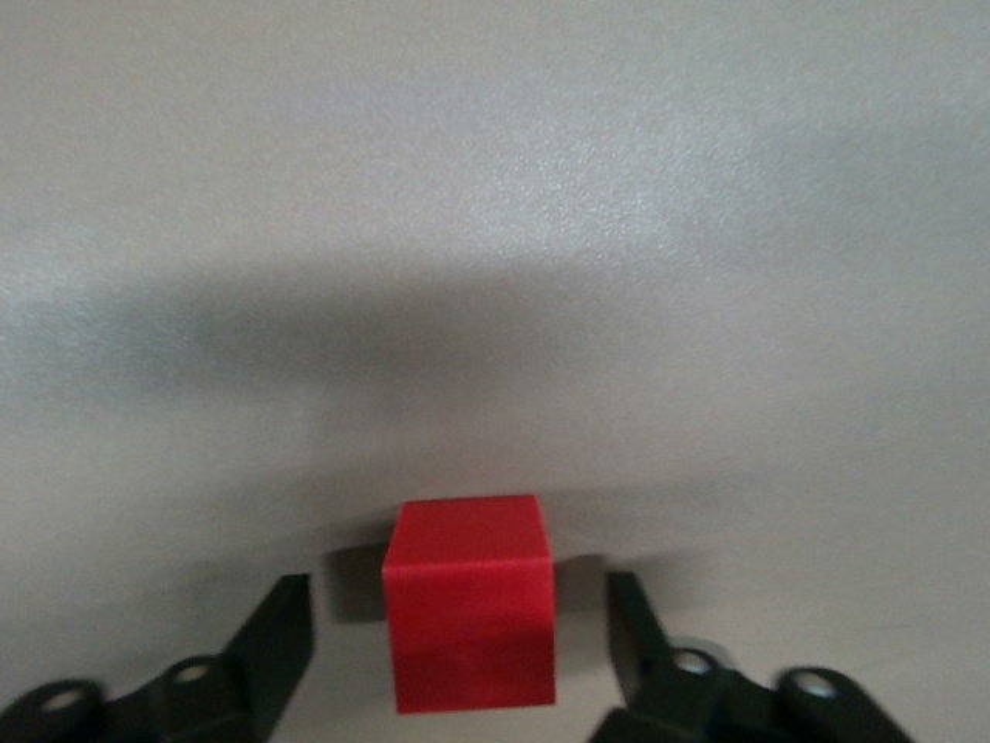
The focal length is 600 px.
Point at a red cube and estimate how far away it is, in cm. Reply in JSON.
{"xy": [469, 599], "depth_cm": 12.4}
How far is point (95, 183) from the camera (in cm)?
13.4
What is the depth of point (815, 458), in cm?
15.3
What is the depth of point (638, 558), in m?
0.156
